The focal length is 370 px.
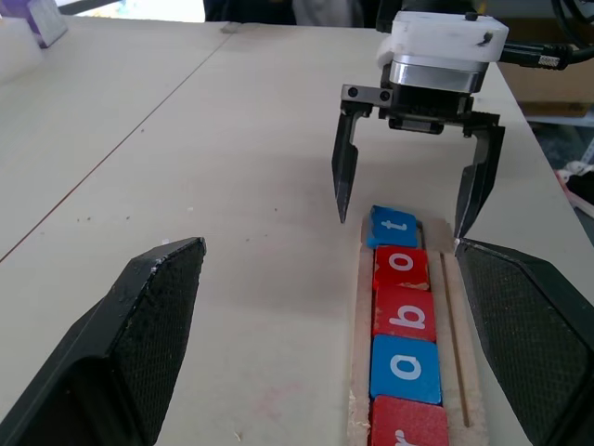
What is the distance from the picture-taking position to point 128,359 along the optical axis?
0.198 feet

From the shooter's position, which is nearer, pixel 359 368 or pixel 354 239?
pixel 359 368

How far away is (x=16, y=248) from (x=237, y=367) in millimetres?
174

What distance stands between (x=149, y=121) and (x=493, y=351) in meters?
0.361

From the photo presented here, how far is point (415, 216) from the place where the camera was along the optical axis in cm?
26.0

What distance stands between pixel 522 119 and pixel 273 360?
1.174 feet

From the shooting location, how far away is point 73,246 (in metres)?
0.237

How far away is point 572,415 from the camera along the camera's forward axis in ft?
0.198

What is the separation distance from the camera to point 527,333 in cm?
7.1

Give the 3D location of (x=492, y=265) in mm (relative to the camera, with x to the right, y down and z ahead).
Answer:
(46, 9, 85)

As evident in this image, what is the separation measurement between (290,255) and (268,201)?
0.183 ft

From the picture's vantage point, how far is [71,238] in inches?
9.53

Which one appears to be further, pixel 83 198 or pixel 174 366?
pixel 83 198

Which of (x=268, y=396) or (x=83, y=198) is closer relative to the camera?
(x=268, y=396)

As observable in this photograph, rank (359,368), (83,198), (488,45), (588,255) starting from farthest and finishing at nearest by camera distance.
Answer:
1. (83,198)
2. (588,255)
3. (359,368)
4. (488,45)

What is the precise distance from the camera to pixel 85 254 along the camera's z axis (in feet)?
0.761

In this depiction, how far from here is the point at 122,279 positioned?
2.73 inches

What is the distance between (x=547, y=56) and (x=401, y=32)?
81mm

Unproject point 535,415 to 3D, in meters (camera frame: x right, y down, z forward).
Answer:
(0.046, 0.036, 0.069)

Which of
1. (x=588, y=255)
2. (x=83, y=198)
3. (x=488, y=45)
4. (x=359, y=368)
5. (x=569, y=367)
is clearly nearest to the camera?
(x=569, y=367)

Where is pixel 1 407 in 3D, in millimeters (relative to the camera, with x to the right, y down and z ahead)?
(-134, 81, 163)

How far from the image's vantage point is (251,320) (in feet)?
0.649

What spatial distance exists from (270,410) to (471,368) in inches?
3.83
